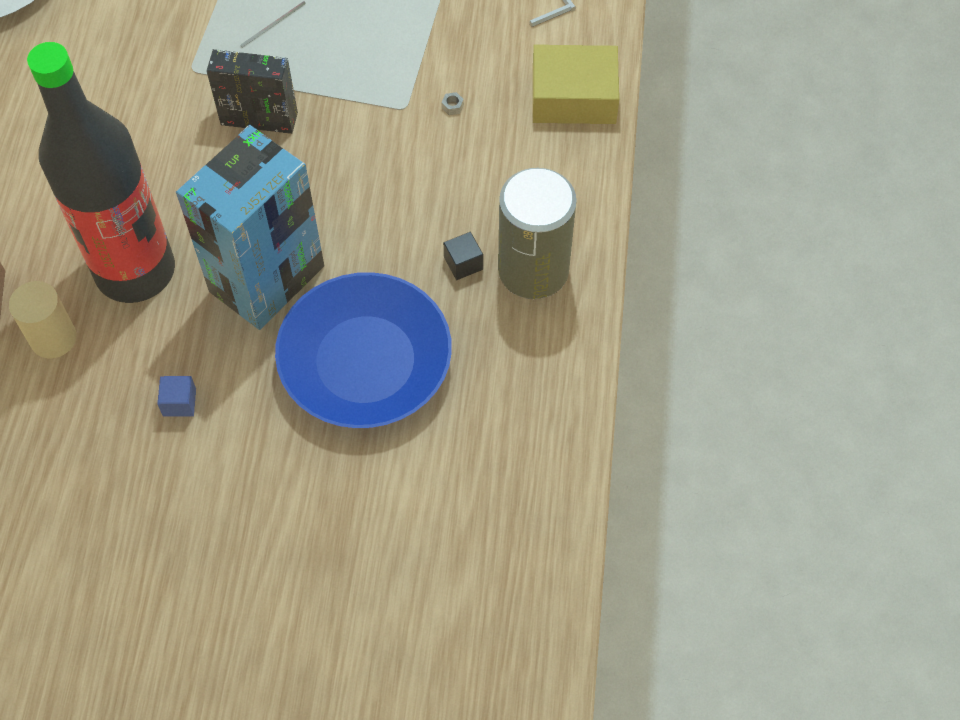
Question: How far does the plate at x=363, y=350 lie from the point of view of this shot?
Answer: 4.2 ft

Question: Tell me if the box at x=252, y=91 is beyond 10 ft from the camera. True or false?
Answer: False

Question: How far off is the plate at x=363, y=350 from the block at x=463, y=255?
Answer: 0.4 ft

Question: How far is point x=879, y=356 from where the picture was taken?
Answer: 7.2 ft

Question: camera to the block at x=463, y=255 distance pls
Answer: 4.3 ft

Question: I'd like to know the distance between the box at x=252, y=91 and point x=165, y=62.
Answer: 0.5 ft

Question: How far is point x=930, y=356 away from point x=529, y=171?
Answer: 3.9 ft

